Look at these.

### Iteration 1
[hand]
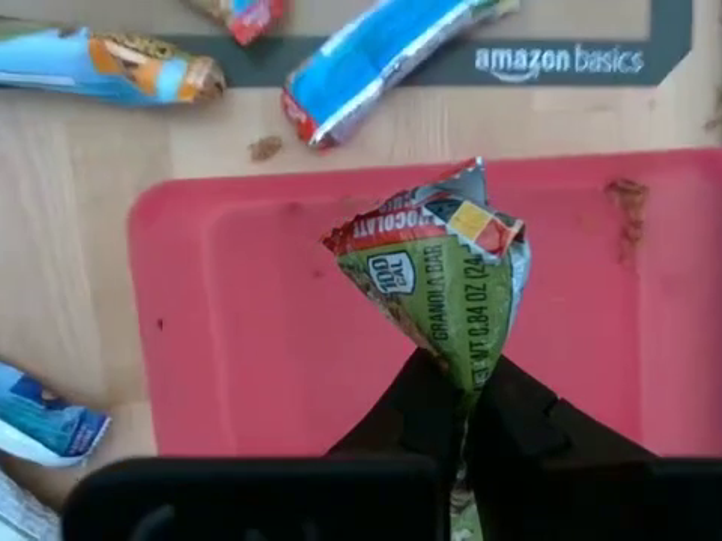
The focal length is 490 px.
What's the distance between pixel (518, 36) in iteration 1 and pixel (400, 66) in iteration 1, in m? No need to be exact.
0.07 m


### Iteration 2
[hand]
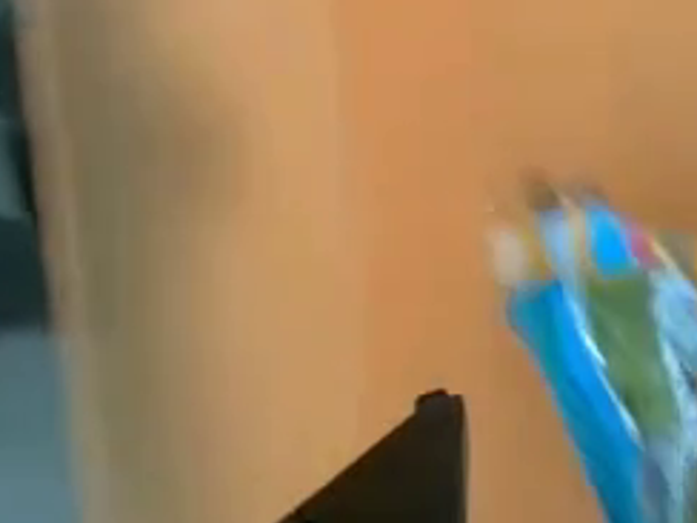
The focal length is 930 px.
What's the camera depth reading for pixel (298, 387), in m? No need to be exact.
0.21 m

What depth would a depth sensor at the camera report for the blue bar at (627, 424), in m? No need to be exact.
0.13 m

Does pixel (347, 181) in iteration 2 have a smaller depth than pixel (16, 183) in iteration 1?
yes

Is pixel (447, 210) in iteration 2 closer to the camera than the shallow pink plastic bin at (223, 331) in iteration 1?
yes

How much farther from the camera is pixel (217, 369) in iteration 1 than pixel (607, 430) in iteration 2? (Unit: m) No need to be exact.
0.13 m

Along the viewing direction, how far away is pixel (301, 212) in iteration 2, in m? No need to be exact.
0.20 m

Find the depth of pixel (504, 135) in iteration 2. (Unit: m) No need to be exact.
0.17 m

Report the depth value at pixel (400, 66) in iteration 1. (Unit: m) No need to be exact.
0.23 m

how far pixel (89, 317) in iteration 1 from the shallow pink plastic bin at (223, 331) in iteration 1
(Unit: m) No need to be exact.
0.07 m

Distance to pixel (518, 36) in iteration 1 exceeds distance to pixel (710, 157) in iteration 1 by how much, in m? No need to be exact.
0.06 m

